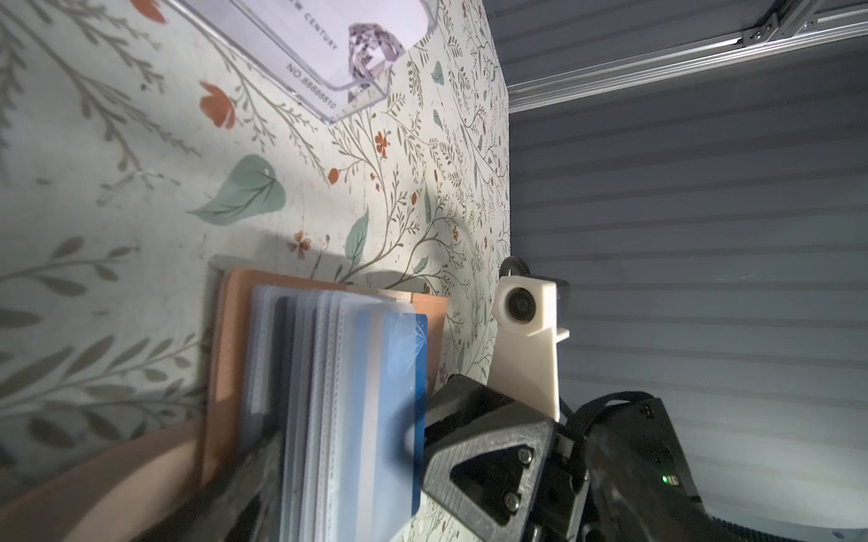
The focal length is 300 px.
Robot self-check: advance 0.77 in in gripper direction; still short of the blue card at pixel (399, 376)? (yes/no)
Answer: yes
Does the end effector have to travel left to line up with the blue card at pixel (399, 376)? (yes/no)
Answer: yes
